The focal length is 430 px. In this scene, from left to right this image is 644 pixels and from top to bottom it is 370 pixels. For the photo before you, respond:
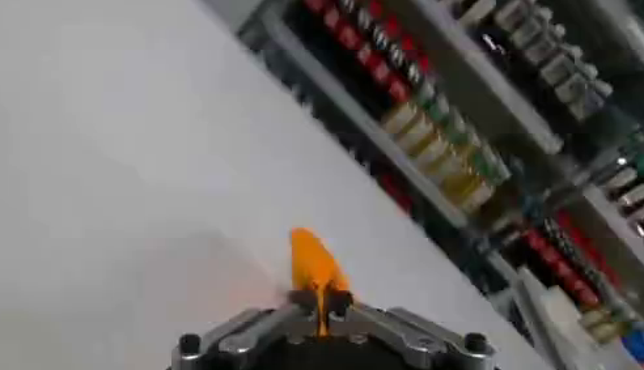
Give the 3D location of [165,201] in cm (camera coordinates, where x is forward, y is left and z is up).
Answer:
(27.4, 10.2, -1.1)

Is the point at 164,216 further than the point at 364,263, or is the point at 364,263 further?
the point at 364,263

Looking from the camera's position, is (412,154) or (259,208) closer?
(259,208)

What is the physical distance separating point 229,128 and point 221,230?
14.6 centimetres

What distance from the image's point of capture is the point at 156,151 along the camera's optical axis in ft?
0.991

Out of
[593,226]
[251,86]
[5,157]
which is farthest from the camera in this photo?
[593,226]

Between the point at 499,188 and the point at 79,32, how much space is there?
53.12 inches

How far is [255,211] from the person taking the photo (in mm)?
353

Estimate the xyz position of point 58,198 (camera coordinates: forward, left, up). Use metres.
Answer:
(0.212, 0.135, -0.007)

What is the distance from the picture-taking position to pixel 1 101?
0.730ft

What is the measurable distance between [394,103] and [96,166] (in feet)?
3.875

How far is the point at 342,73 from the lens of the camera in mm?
1333

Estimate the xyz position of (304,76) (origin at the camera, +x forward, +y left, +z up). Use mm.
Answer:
(1506, 64, 377)

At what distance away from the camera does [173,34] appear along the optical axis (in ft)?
1.519

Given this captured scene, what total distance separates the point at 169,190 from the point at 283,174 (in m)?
0.170

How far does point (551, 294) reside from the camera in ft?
4.020

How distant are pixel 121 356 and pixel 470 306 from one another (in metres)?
0.549

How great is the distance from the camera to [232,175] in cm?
36.1

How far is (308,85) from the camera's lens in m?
1.522

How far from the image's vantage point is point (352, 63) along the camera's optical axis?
51.55 inches

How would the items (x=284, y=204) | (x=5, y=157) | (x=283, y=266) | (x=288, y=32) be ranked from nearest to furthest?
(x=5, y=157) < (x=283, y=266) < (x=284, y=204) < (x=288, y=32)

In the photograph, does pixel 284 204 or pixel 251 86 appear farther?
pixel 251 86

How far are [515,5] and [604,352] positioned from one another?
3.012 feet
